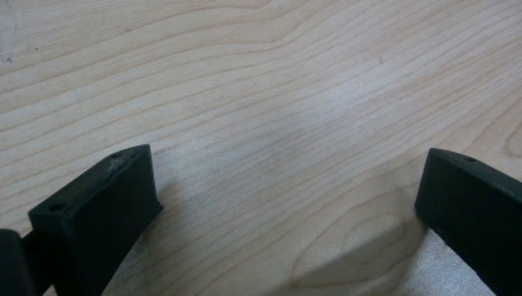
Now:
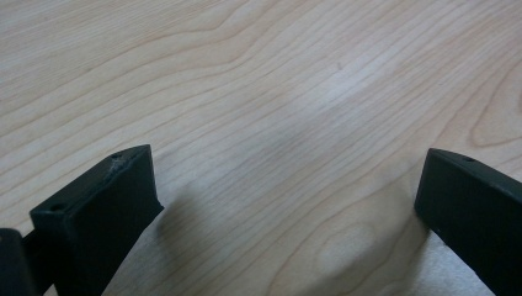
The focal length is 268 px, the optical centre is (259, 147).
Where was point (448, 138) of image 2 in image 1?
[484, 144]
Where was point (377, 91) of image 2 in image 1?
[416, 90]
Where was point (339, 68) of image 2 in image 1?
[380, 62]
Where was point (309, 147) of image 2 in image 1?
[345, 134]
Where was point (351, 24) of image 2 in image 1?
[396, 21]
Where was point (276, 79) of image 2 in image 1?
[317, 64]
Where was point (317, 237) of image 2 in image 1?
[346, 221]
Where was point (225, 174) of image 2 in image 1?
[260, 149]
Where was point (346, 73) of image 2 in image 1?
[387, 68]
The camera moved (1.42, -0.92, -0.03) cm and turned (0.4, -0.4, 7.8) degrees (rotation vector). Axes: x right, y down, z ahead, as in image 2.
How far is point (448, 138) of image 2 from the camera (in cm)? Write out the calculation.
In image 1: (484, 144)
Lens distortion: small
Corrected for the turn = (484, 144) rotated by (-0.4, 0.4, -7.8) degrees = (485, 115)
Disparity in x = 485 - 448 = 37 px
Pixels from centre = 485 - 259 = 226 px
Depth = (focal length × move right - pixels from centre × move ahead) / disparity = (268 × 1.42 - 226 × (-0.03)) / 37 = (380.56 - (-6.78)) / 37 = 387.34 / 37 = 10.5 cm
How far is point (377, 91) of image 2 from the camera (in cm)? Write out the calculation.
In image 1: (416, 90)
Lens distortion: small
Corrected for the turn = (416, 90) rotated by (-0.4, 0.4, -7.8) degrees = (409, 71)
Disparity in x = 409 - 377 = 32 px
Pixels from centre = 409 - 259 = 150 px
Depth = (focal length × move right - pixels from centre × move ahead) / disparity = (268 × 1.42 - 150 × (-0.03)) / 32 = (380.56 - (-4.5)) / 32 = 385.06 / 32 = 12.0 cm
